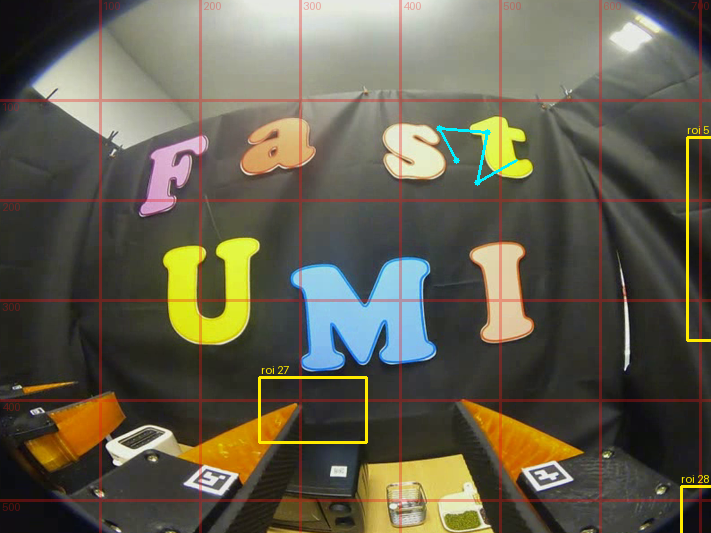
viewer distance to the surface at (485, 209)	0.765 m.
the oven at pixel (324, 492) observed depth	0.322 m.
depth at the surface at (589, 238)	0.679 m.
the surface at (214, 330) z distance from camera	0.686 m.
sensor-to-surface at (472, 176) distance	0.790 m.
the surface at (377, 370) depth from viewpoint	0.675 m.
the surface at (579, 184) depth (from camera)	0.716 m.
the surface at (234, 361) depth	0.678 m.
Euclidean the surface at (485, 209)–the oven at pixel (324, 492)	0.869 m.
